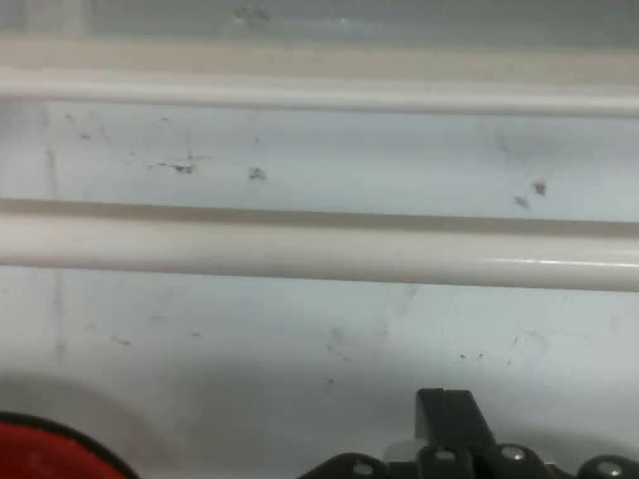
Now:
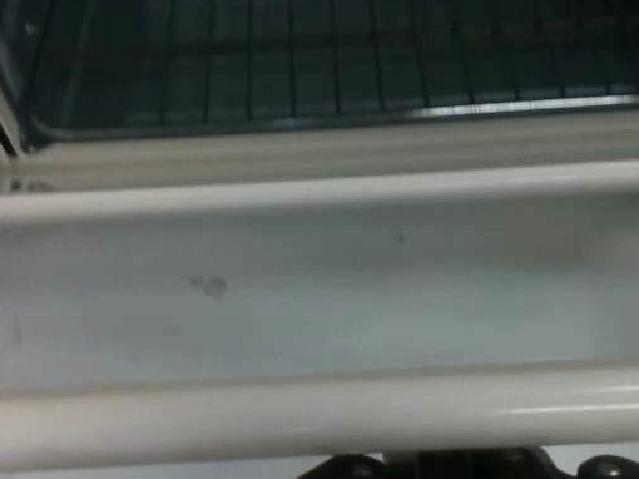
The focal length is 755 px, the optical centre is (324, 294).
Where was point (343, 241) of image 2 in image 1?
out of view
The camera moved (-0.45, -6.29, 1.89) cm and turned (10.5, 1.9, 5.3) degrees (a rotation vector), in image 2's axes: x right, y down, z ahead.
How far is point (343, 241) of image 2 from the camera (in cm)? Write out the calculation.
Same point in image 1: out of view, so can't triangulate
Estimated depth ≈ 39.3 cm
